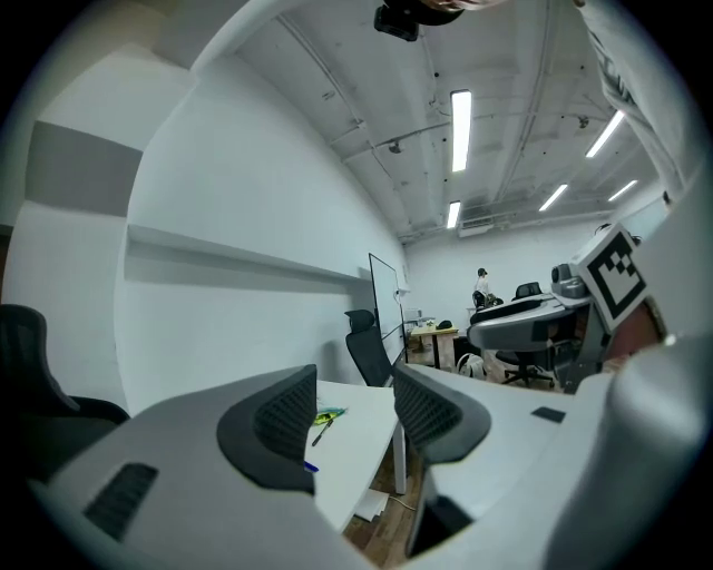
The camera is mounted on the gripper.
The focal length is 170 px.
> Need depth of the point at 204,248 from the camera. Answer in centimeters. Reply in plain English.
The photo places the point at 204,248 at a depth of 54.4 centimeters.
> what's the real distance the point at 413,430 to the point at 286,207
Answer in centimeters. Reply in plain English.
Between the point at 413,430 and the point at 286,207, the distance is 108.5 centimeters.
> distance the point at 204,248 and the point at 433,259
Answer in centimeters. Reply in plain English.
The segment joining the point at 204,248 and the point at 433,259 has a length of 500.0 centimeters.
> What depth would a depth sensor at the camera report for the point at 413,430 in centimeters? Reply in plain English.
Seen from the camera, the point at 413,430 lies at a depth of 6.9 centimeters.
